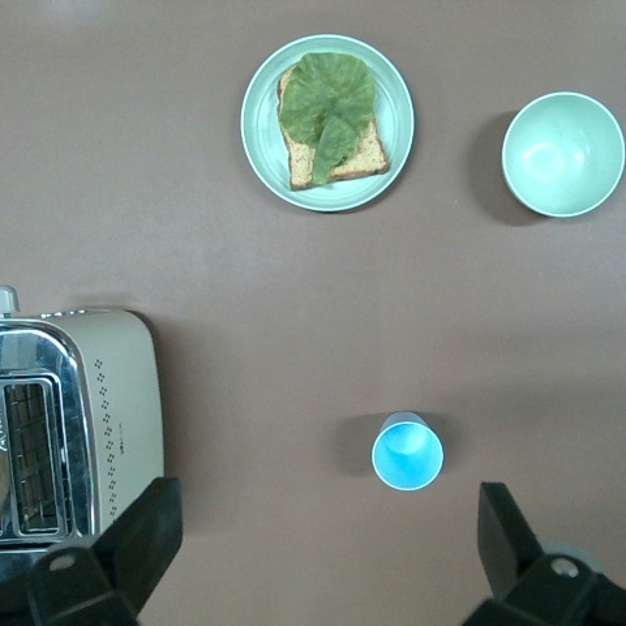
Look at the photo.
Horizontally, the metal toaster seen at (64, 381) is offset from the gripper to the left.
